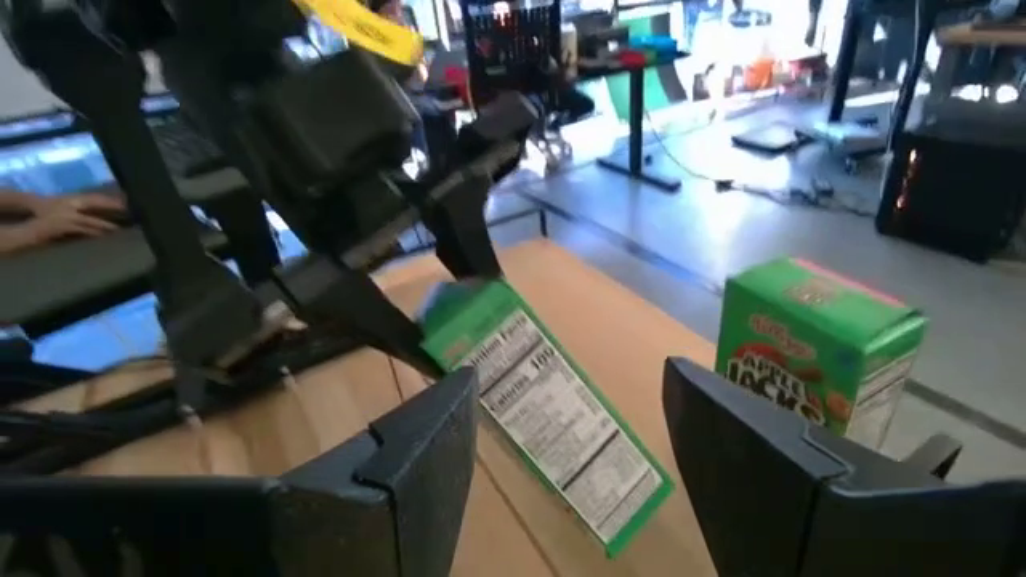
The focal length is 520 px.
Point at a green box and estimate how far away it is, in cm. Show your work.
Location: (585, 455)
Edge pixels: (439, 286), (645, 519)
Size in pixels = √((645 - 439)² + (519 - 286)²) = 311 px
Physical size ≈ 13.0 cm
Distance from the camera = focal length · physical size / size in pixels = 520 · 13.0 / 311 = 21.7 cm
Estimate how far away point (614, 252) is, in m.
2.759
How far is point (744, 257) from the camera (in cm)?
258.7
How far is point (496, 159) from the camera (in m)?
0.252
